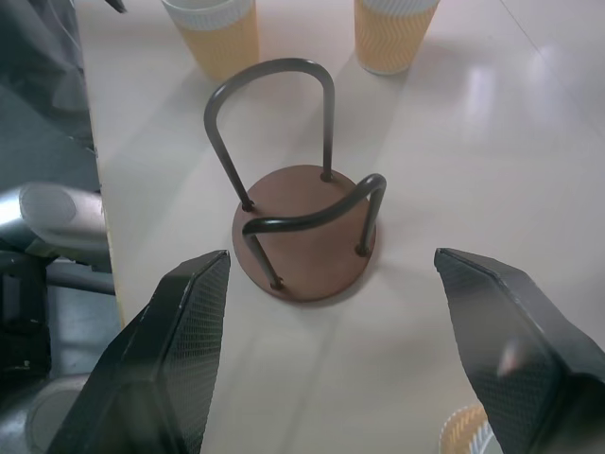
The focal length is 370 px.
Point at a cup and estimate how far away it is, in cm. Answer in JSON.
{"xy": [391, 27], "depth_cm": 27.9}
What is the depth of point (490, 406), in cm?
7.6
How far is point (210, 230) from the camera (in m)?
0.285
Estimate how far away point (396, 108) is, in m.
0.311
